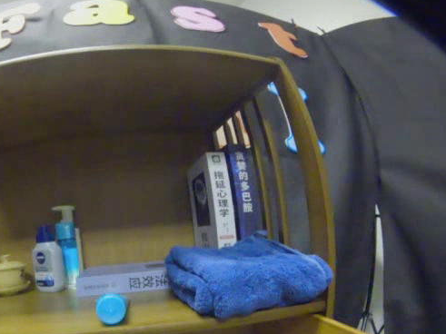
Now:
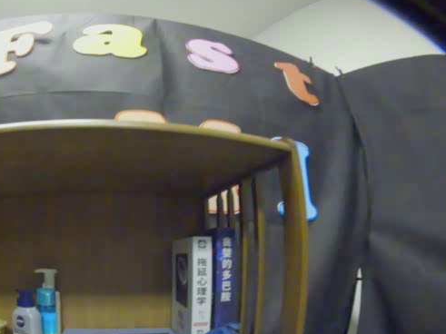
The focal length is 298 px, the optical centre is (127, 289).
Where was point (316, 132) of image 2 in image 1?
[311, 81]
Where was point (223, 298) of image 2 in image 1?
[246, 209]
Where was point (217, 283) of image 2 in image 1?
[237, 195]
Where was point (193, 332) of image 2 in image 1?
[220, 245]
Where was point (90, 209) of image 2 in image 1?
[101, 150]
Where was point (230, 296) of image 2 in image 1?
[252, 207]
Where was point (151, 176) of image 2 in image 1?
[156, 107]
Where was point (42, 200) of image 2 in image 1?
[52, 147]
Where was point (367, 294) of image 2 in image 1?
[387, 231]
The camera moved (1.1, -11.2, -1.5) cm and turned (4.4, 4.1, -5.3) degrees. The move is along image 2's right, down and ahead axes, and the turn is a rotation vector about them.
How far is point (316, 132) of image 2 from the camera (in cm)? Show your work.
Match in image 1: (311, 81)
Lens distortion: too large to triangulate
Depth ≈ 75.9 cm
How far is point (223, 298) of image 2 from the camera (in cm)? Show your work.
Match in image 1: (246, 209)
Lens distortion: too large to triangulate
Depth ≈ 48.5 cm
